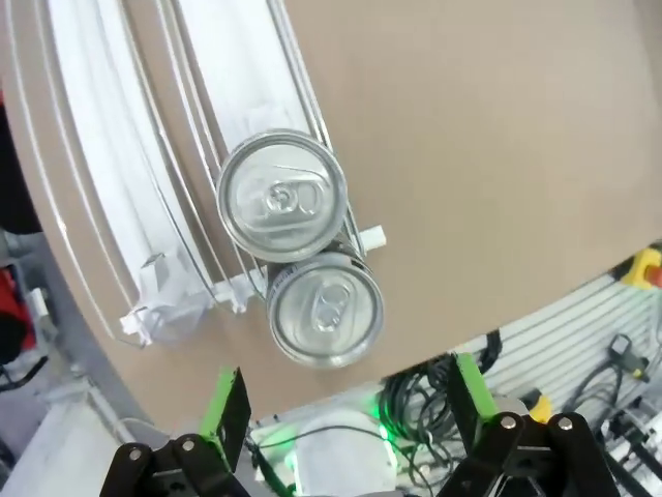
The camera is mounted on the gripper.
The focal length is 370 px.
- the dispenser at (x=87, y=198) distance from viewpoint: 26.2 cm
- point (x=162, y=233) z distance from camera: 28.1 cm
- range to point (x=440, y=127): 29.6 cm
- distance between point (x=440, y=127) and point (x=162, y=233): 24.7 cm
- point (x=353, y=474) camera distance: 43.9 cm
